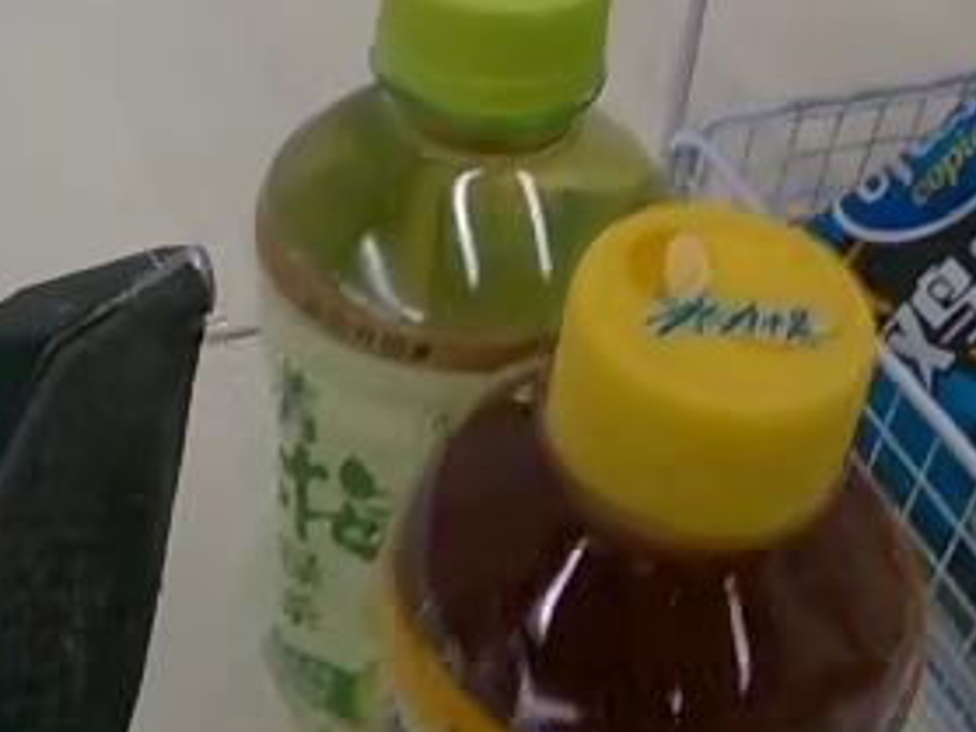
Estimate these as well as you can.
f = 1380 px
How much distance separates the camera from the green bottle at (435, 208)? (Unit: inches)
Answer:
~7.0 inches.
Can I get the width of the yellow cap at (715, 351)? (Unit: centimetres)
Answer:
~2.8 centimetres.
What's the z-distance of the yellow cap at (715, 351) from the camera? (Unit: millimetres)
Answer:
~122 millimetres.
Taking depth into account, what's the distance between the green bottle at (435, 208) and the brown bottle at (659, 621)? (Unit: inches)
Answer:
~2.6 inches.
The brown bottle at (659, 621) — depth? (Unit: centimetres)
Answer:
~13.0 centimetres.
